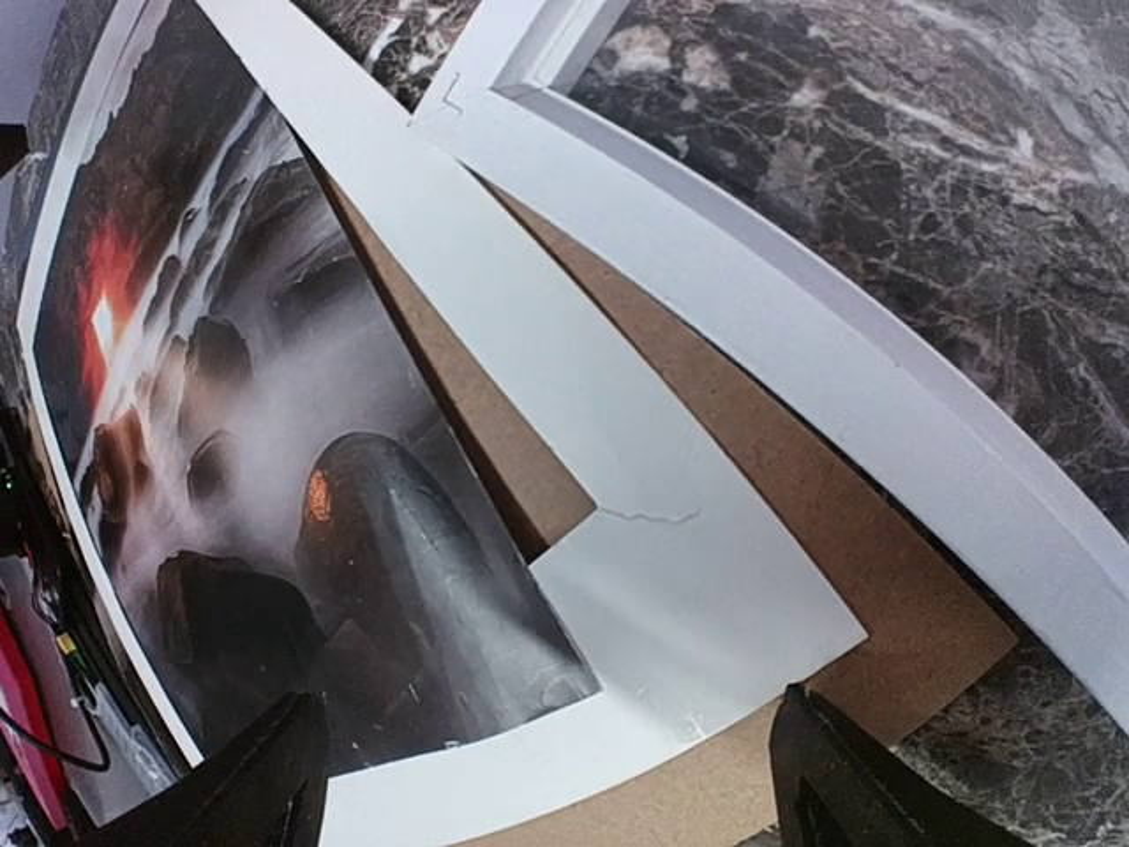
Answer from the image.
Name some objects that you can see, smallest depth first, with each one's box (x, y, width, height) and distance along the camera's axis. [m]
1. white picture frame: [409, 0, 720, 729], 0.079 m
2. brown backing board: [333, 189, 681, 658], 0.089 m
3. white picture frame: [18, 0, 846, 845], 0.108 m
4. seascape photo print: [34, 0, 566, 775], 0.164 m

